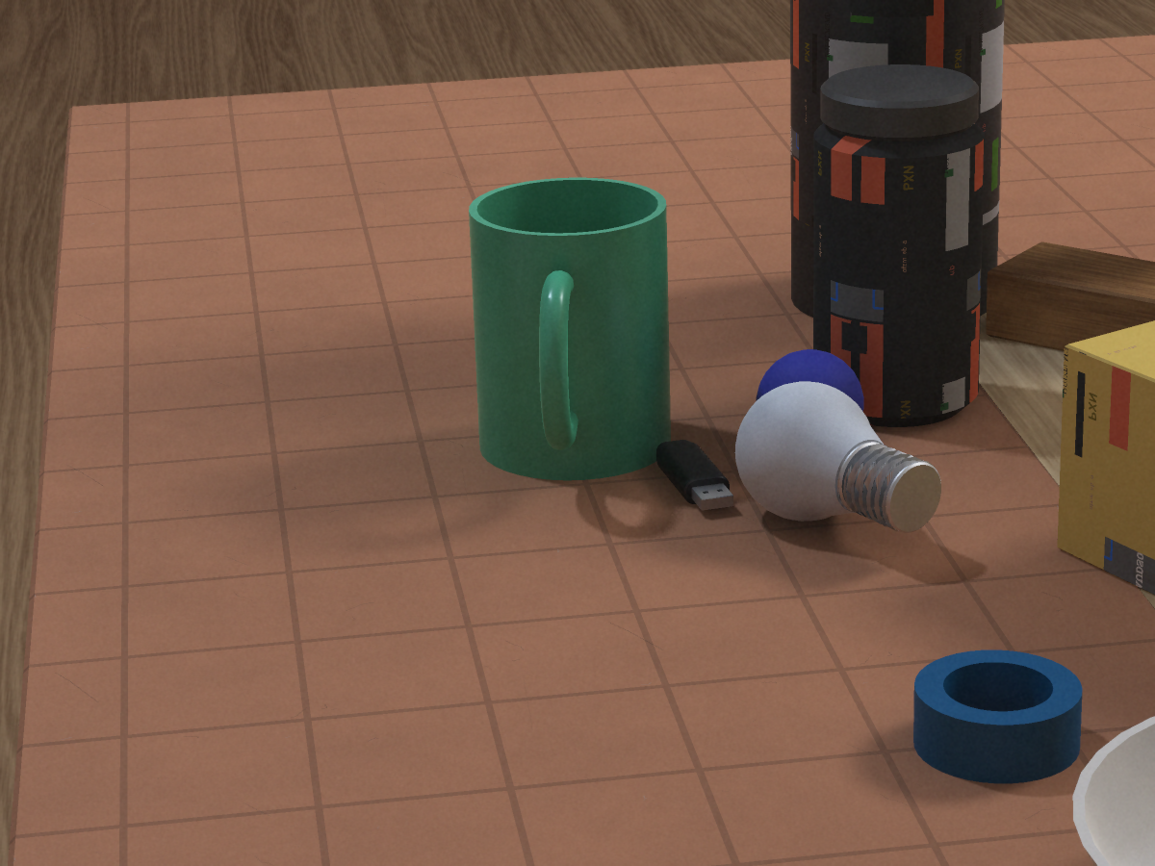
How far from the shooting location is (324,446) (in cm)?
107.3

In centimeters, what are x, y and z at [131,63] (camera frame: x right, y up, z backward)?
(-68.4, 56.8, -432.5)

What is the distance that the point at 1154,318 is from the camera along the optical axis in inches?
43.87

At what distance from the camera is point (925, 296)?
1049 millimetres

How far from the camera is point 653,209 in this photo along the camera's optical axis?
3.429 ft

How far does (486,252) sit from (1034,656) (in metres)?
0.28

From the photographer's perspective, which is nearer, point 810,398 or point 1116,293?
point 810,398

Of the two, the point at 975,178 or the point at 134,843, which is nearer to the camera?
the point at 134,843

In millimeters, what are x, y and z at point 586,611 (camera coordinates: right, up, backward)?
(3, -59, -929)

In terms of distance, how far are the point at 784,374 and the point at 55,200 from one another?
273.8 centimetres

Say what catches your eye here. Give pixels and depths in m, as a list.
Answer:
- jar (900,238): 1.040 m

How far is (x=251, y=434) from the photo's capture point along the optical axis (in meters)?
1.09

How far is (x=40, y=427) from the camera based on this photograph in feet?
9.48

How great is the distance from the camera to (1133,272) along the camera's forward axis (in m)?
1.14

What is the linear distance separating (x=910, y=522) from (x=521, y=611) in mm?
135

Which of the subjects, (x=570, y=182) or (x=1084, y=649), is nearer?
(x=1084, y=649)

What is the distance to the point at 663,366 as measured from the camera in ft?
3.42

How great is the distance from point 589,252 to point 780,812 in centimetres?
27.1
